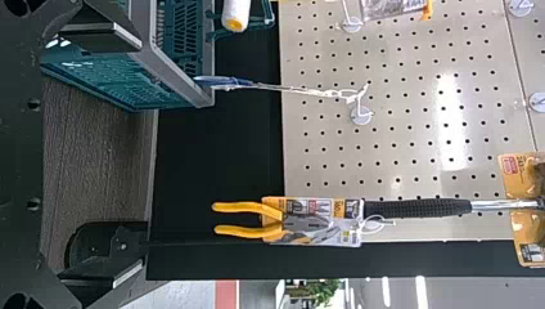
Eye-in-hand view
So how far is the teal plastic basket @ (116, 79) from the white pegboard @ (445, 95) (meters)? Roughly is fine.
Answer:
around 0.51 m
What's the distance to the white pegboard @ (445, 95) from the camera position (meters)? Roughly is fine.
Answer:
around 0.47 m
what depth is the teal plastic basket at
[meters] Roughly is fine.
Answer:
around 0.38 m
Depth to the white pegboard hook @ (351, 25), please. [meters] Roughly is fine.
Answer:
around 0.51 m
